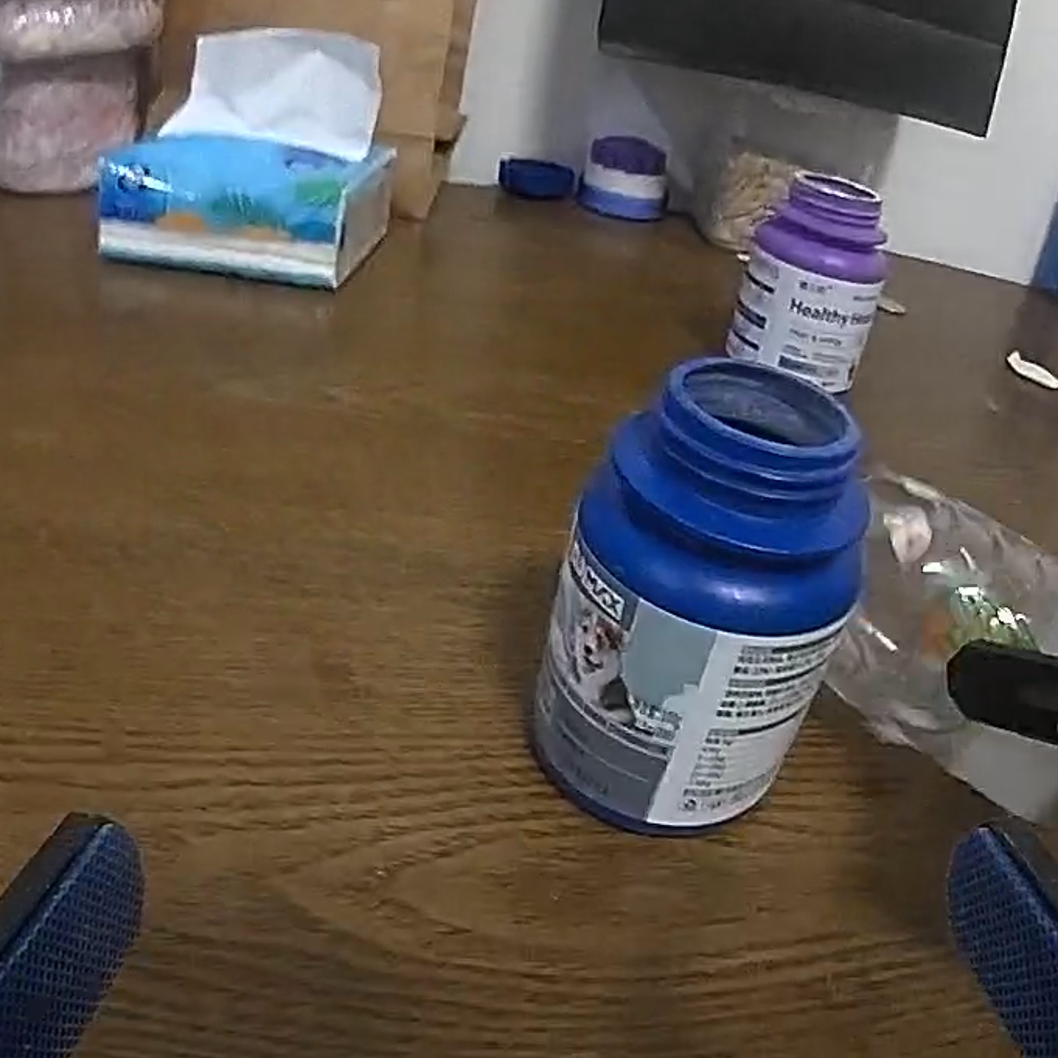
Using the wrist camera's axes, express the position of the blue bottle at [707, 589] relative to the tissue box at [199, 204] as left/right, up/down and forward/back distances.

Right by 19.6 cm / down by 17.3 cm / back by 24.1 cm.

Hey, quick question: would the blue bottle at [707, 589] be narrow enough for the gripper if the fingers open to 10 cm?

Yes.

